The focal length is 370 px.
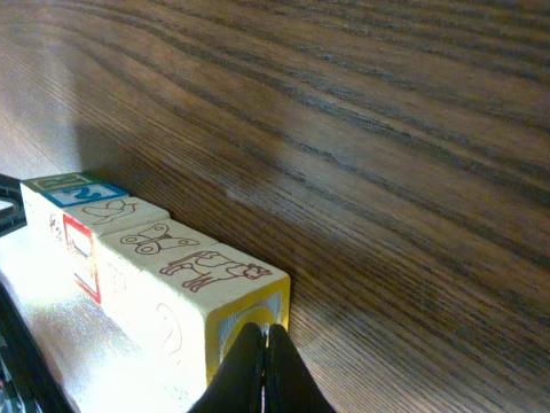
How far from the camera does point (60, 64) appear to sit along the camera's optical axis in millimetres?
191

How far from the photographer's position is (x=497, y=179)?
0.069 m

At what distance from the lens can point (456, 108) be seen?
0.234 ft

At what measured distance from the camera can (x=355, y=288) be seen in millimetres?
95

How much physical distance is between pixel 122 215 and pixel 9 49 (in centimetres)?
19.4

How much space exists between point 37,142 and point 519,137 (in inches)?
10.61

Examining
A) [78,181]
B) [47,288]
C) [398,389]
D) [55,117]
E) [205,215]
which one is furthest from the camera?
[47,288]

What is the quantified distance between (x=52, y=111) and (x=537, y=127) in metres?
0.234

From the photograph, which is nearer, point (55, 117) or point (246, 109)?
point (246, 109)

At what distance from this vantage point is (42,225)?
0.527 ft

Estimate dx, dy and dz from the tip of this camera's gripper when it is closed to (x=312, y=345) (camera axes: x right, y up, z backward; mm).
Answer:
(15, -6, -14)

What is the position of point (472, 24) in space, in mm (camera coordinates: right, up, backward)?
(35, 32, -67)

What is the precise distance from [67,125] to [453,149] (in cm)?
19.9

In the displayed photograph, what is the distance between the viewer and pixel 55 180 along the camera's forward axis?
0.584 ft

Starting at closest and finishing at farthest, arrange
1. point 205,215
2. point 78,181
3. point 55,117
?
1. point 205,215
2. point 78,181
3. point 55,117

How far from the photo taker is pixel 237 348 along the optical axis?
7.7cm

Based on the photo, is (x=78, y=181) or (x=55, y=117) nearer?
(x=78, y=181)

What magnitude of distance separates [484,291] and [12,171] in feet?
1.156

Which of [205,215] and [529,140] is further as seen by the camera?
[205,215]

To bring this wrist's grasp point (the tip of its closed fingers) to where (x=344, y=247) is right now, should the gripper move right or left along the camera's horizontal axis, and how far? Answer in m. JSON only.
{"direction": "right", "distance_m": 0.021}

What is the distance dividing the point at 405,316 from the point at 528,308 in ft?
0.082

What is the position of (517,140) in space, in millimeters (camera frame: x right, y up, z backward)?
(42, 12, -66)

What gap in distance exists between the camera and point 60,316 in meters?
0.290

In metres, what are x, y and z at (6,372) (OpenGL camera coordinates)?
(-0.277, -0.171, -0.370)

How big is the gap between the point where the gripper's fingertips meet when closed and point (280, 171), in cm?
4.5

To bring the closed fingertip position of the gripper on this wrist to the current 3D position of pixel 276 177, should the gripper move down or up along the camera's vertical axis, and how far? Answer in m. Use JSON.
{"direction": "up", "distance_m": 0.043}

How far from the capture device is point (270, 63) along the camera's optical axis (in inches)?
3.87
